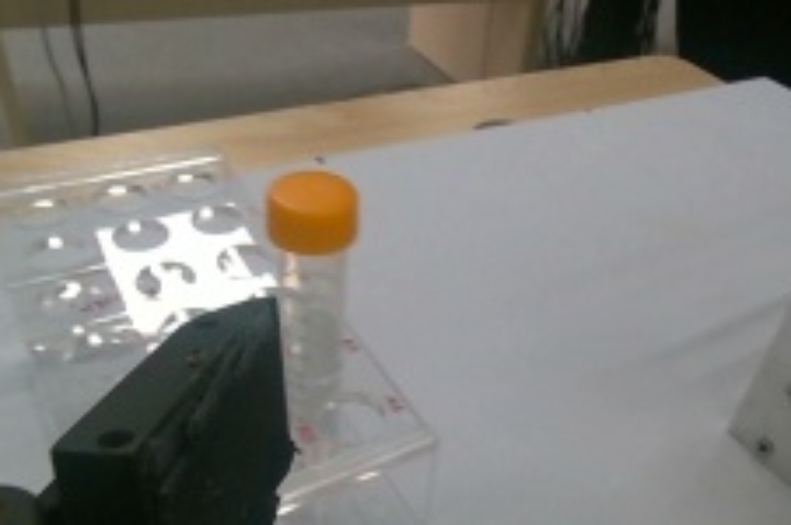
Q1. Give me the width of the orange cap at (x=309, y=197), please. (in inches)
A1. It measures about 0.8 in.

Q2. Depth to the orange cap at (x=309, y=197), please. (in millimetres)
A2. It's roughly 170 mm from the lens.

